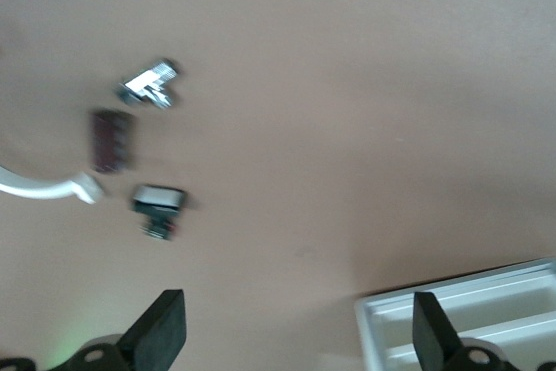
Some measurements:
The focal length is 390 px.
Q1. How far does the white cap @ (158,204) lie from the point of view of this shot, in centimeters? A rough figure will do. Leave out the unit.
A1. 41

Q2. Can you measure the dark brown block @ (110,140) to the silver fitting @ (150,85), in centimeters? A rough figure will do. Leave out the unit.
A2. 7

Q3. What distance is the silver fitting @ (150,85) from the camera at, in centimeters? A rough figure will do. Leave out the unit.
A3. 37

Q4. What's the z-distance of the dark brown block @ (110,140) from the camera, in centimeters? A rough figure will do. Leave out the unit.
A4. 38

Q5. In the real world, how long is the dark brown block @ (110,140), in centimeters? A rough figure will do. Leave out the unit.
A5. 6

